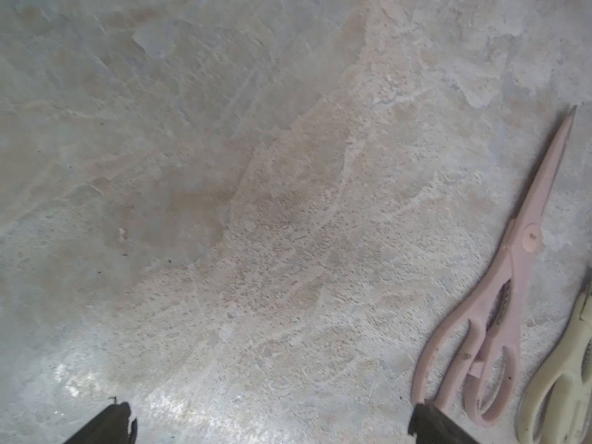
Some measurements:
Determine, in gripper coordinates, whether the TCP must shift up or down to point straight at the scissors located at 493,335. down
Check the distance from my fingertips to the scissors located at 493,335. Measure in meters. about 0.166 m
